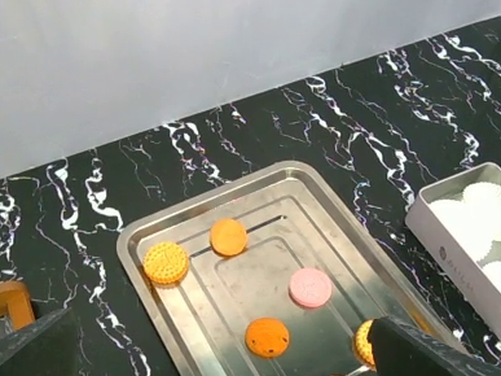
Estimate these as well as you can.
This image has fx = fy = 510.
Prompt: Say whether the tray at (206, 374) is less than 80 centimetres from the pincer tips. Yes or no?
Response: Yes

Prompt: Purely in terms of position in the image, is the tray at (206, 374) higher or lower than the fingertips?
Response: Lower

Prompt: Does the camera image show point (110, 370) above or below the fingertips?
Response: Below

